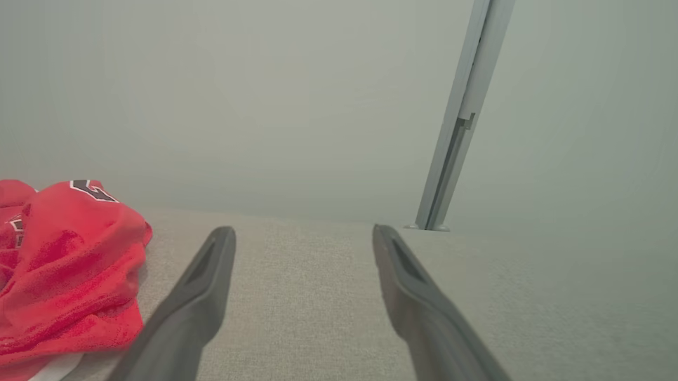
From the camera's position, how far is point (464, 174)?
790mm

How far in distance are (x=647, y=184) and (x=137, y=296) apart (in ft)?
3.454

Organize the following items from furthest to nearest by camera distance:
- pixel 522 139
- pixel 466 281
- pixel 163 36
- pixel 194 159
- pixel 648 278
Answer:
pixel 522 139
pixel 194 159
pixel 163 36
pixel 648 278
pixel 466 281

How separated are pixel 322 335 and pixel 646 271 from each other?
480mm

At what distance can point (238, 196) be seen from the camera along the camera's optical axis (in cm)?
73.2

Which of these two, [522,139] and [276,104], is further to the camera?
[522,139]

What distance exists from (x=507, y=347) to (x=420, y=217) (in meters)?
0.528

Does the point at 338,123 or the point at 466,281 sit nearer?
the point at 466,281

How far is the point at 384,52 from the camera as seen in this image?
0.667 metres

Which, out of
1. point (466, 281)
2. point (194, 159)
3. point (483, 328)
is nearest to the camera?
point (483, 328)

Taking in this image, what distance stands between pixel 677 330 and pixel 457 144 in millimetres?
485

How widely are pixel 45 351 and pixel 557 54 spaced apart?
87.6cm

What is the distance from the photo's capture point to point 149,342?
6.3 centimetres

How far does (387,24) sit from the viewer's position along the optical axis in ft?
2.131

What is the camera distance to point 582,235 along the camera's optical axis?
0.873 m

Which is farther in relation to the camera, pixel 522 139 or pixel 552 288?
pixel 522 139

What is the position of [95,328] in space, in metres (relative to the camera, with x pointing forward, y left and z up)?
(0.211, 0.164, -0.093)

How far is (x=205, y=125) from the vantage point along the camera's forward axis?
66.8cm

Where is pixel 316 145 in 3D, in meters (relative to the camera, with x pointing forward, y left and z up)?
(0.714, 0.047, 0.091)

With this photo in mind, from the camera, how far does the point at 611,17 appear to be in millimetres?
693

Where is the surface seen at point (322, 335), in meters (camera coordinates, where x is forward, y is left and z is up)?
(0.269, 0.013, -0.116)

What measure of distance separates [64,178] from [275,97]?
1.547 ft

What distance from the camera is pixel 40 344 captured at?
0.192 meters
